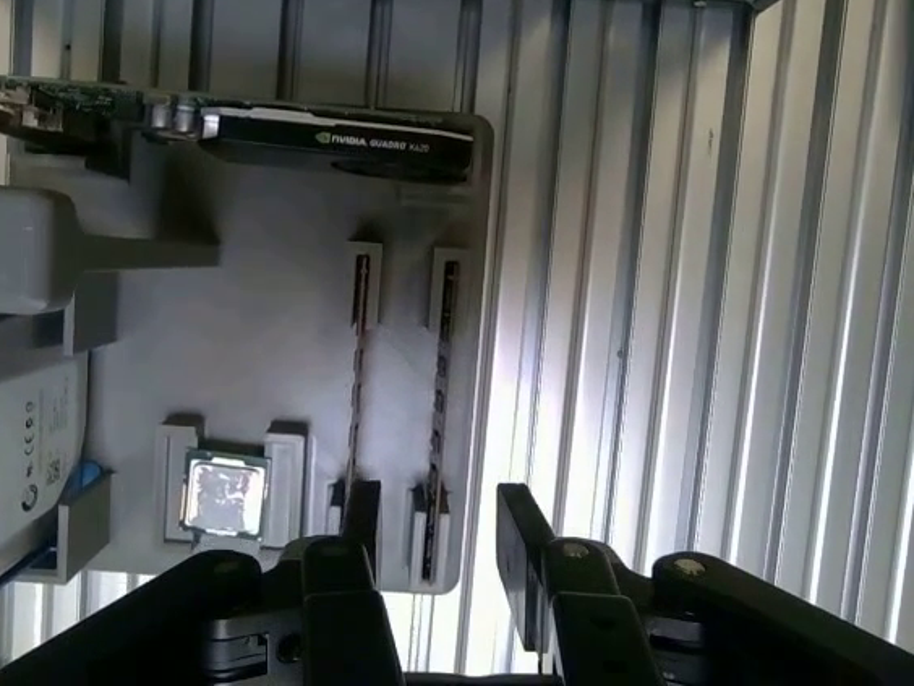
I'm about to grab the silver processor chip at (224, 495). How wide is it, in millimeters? About 34 millimeters
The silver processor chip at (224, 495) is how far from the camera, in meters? About 0.28 meters
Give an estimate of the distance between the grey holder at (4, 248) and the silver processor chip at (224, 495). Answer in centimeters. About 16 centimeters
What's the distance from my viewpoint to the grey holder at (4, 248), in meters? About 0.14 meters
